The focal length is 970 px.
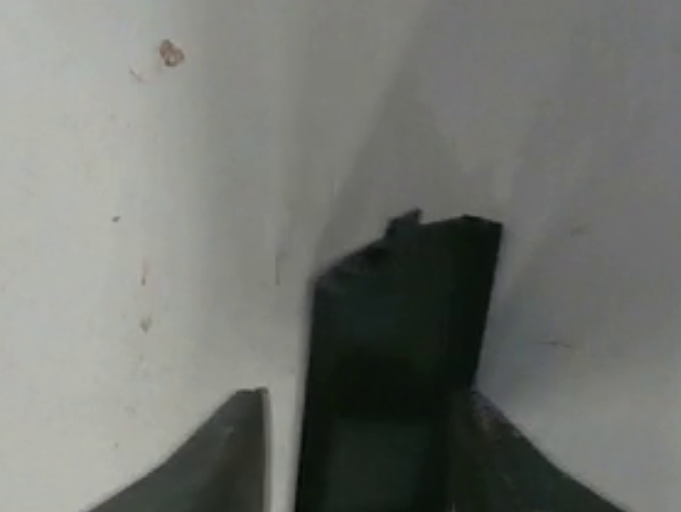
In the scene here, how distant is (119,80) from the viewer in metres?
0.155

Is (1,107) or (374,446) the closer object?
(374,446)

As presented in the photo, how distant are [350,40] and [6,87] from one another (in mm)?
61

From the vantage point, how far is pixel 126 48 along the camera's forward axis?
153 mm

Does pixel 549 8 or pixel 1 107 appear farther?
pixel 1 107

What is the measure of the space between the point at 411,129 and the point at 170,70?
3.9 cm

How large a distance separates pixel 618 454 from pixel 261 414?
0.055 m

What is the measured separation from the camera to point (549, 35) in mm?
130

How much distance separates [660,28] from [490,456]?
0.196ft

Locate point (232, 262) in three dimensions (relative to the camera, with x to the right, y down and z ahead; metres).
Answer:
(-0.018, 0.001, 0.159)

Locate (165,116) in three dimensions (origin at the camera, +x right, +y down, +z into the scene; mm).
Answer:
(-28, -22, 154)

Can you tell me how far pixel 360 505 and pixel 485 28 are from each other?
0.235 ft

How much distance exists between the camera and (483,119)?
0.137 m

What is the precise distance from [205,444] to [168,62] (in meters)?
0.064

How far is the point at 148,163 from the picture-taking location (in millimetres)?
158

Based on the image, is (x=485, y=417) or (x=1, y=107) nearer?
(x=485, y=417)

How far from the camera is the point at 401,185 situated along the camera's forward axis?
0.144 meters

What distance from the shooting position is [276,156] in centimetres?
15.0

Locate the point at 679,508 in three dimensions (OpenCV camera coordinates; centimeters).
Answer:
(5.3, 3.9, 14.5)

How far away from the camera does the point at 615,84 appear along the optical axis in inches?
5.09

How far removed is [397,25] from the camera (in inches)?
5.39
